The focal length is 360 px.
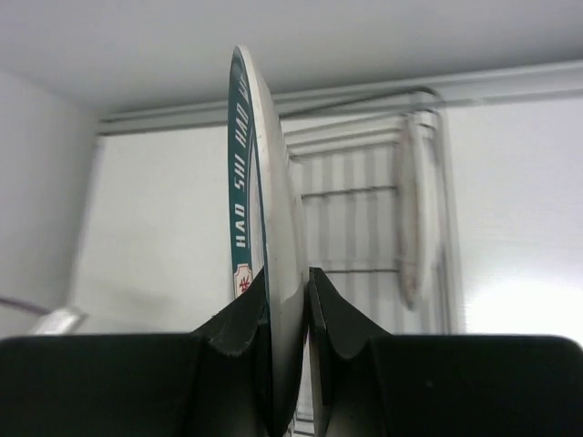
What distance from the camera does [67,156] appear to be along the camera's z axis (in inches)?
31.77

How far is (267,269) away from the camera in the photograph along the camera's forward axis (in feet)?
0.313

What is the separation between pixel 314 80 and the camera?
551 millimetres

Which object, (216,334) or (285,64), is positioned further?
(285,64)

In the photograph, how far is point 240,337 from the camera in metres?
0.077

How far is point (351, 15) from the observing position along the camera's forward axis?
413mm

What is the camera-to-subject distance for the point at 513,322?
40.7 cm

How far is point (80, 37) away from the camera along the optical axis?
507 mm

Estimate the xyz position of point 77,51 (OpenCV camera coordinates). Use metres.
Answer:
(-0.337, -0.263, 0.542)

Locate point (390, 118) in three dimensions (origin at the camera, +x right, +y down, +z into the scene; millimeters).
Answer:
(130, -147, 506)

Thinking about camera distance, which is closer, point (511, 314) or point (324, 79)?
point (511, 314)

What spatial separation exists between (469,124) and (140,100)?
0.576 m

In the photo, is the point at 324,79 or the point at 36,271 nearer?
the point at 324,79

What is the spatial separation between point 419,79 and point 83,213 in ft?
2.172

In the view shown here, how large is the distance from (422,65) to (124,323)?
24.69 inches

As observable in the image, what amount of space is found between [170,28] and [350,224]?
0.354 metres

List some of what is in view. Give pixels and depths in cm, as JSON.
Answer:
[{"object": "plate", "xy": [266, 182], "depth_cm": 10.0}]

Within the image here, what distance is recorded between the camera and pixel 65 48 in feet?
1.764
